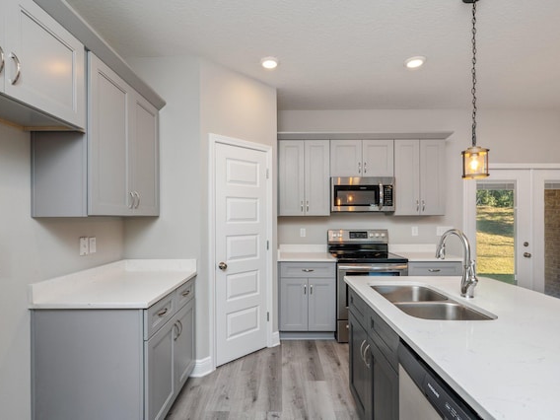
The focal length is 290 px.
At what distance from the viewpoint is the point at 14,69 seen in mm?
1092

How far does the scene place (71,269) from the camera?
185 centimetres

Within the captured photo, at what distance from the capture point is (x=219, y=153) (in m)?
2.55

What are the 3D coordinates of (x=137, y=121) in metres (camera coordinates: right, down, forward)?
(-1.03, -0.64, 2.07)

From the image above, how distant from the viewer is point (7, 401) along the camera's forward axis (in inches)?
55.0

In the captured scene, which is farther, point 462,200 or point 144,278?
point 462,200

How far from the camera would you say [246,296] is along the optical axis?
8.97 ft

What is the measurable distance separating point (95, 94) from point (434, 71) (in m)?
2.83

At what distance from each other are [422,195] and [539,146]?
1.79m

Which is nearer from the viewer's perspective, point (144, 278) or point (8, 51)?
point (8, 51)

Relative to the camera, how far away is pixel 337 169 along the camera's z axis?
345cm

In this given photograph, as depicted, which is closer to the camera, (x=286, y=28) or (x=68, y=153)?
(x=68, y=153)

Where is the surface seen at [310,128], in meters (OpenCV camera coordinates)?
(0.39, -1.06, 3.74)

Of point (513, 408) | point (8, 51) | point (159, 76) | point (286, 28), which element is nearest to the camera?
point (513, 408)

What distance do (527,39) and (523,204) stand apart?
227cm

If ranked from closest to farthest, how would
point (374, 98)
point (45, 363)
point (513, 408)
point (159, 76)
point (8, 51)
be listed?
point (513, 408) < point (8, 51) < point (45, 363) < point (159, 76) < point (374, 98)

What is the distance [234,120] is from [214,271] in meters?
1.39

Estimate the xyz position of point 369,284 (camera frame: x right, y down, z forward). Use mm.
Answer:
(594, 496, 1915)

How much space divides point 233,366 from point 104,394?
1236 mm

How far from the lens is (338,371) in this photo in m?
2.50

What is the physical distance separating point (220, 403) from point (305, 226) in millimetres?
2160

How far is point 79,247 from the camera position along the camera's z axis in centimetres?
193

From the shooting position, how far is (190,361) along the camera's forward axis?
7.57 feet
